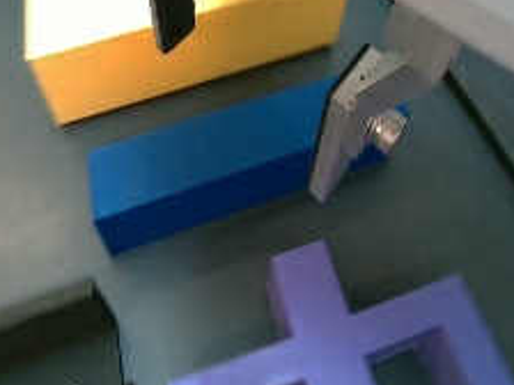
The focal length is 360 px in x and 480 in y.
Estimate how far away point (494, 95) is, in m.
0.256
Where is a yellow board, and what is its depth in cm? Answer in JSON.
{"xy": [90, 37], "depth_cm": 23.3}
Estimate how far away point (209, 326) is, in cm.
20.7
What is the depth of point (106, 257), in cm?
22.5
